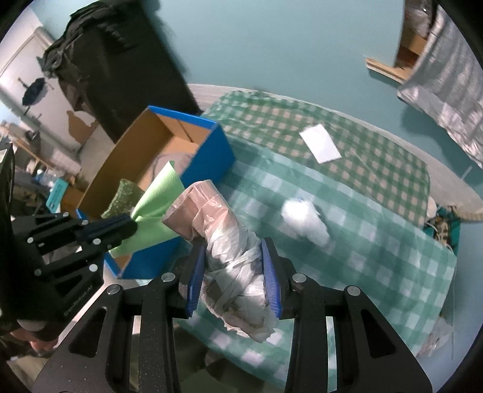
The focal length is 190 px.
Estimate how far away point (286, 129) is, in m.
0.811
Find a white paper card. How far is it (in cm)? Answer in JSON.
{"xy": [321, 147], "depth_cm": 70.9}
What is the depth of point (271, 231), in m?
0.321
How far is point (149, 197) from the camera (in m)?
0.174
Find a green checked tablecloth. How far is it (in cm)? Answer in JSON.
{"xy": [377, 241], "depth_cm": 26.0}
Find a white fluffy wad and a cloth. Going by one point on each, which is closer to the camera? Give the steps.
White fluffy wad: pixel (305, 221), depth ≈ 27.2 cm
Cloth: pixel (160, 193), depth ≈ 17.7 cm
Comparison: 17.7 < 27.2
Closer: cloth
